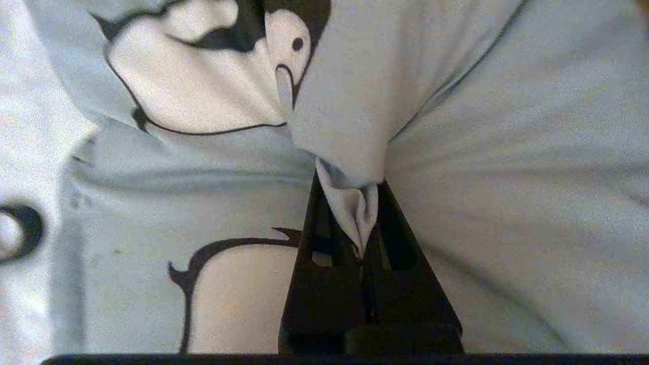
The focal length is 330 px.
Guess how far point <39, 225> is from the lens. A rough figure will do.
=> 12 inches
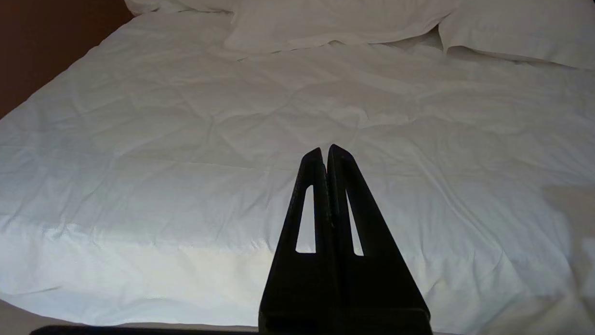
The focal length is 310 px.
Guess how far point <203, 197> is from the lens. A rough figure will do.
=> 21 inches
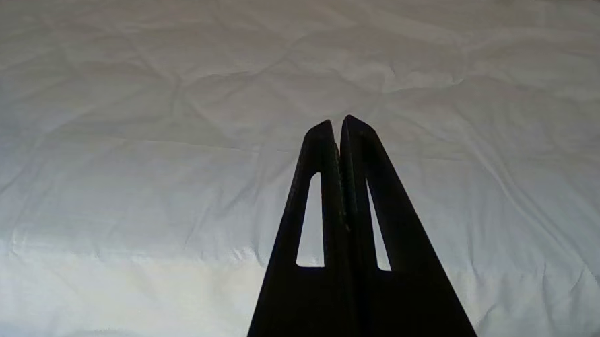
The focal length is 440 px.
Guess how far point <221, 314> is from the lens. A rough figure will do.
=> 21 inches
